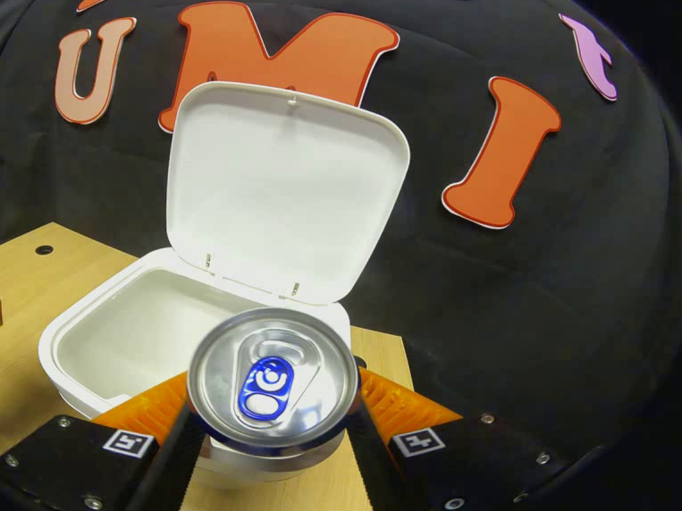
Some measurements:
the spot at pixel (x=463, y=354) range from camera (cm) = 66.1
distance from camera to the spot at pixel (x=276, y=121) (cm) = 19.4
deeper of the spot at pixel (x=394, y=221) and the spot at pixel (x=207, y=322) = spot at pixel (x=394, y=221)
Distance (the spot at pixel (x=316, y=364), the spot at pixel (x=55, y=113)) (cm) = 76.8
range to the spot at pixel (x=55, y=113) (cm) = 31.4
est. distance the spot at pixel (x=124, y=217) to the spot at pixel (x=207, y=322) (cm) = 41.0
